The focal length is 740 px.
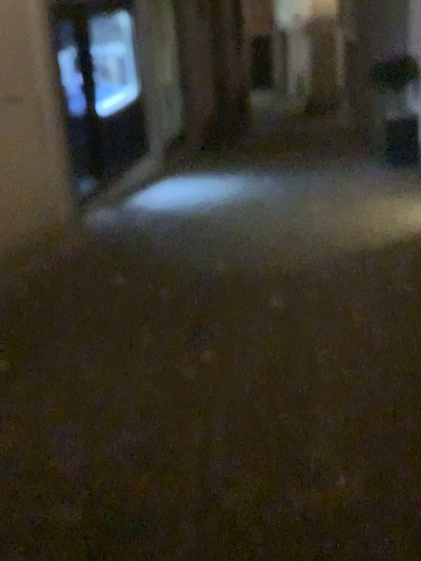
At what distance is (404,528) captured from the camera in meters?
2.47

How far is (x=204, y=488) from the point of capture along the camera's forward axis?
2.79m

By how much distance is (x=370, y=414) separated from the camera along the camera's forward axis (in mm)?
3258

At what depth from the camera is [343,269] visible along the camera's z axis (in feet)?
16.1

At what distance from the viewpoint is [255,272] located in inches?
197

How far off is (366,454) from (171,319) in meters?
1.77

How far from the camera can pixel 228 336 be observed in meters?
4.20

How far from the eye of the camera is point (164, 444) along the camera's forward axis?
10.3 feet

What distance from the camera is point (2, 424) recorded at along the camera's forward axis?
333cm

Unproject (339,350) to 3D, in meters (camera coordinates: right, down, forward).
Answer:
(0.69, 0.37, 3.97)

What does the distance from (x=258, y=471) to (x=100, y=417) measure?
0.85 metres

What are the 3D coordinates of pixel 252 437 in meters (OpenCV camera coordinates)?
(0.17, 0.66, 3.16)

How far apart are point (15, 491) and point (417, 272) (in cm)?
290

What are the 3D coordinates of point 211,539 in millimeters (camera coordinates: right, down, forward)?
(4, 835, 2468)

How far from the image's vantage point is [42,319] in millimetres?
4454
